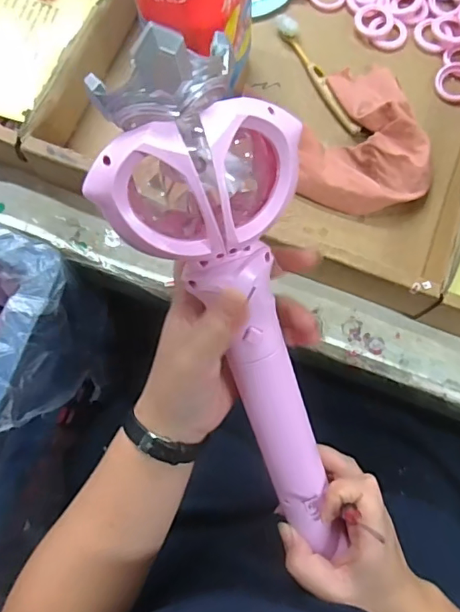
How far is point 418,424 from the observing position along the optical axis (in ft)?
1.678

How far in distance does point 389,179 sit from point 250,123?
23.8 cm

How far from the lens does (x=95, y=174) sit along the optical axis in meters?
0.250

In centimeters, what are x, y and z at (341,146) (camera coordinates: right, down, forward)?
(10.1, -14.3, 45.7)

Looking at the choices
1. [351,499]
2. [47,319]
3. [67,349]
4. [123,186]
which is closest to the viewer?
[123,186]

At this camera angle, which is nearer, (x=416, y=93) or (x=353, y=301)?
(x=353, y=301)

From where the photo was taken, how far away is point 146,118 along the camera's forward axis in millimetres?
240

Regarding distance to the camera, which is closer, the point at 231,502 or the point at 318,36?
the point at 231,502

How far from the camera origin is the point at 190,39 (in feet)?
1.262

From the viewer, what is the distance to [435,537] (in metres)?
0.470

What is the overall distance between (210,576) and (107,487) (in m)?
0.131

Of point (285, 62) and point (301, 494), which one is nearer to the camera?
point (301, 494)

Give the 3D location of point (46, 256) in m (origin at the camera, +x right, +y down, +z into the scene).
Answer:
(-0.147, -0.039, 0.413)

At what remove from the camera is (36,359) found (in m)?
0.411

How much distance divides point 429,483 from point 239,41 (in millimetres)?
440

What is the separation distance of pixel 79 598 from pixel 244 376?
0.175 m

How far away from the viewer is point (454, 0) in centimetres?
49.6

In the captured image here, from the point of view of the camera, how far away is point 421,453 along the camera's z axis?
0.499 metres

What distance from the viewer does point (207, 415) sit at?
31.8cm

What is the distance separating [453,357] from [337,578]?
19.8 cm

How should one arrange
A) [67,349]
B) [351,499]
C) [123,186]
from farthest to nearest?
[67,349]
[351,499]
[123,186]

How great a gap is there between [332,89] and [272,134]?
258 mm

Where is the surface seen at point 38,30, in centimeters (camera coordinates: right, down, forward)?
(-17.0, -24.5, 46.1)
